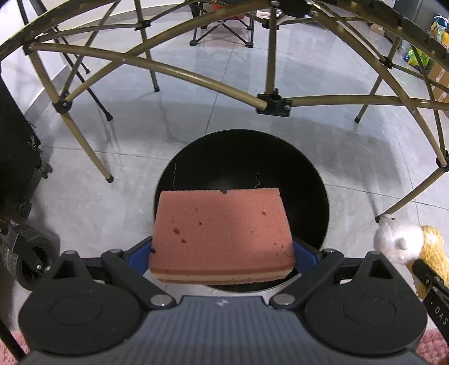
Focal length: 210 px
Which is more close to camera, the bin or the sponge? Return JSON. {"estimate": "sponge"}
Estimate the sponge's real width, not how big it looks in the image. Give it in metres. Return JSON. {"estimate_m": 0.092}
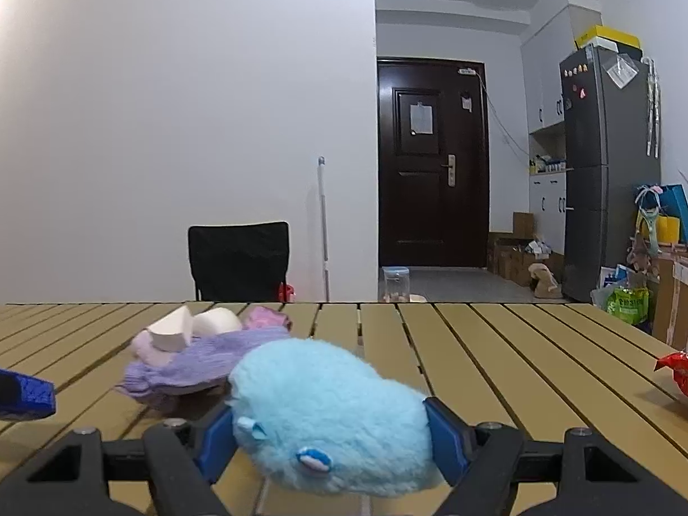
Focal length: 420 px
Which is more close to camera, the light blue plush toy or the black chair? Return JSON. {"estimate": "light blue plush toy"}
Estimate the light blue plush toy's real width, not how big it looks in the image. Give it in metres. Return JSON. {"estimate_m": 0.061}
